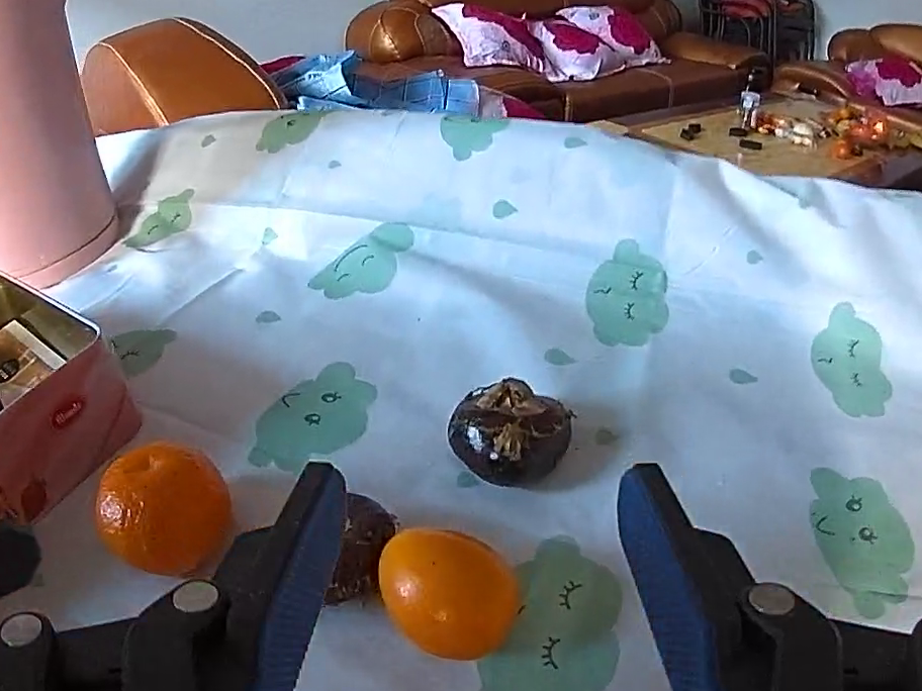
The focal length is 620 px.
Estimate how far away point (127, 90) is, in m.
1.171
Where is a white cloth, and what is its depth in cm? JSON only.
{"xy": [513, 242], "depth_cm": 34.2}
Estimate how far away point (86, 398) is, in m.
0.210
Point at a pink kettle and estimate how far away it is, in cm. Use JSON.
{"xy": [18, 192], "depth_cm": 31.6}
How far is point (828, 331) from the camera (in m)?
0.281
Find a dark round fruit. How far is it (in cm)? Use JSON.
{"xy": [508, 433], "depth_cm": 20.8}
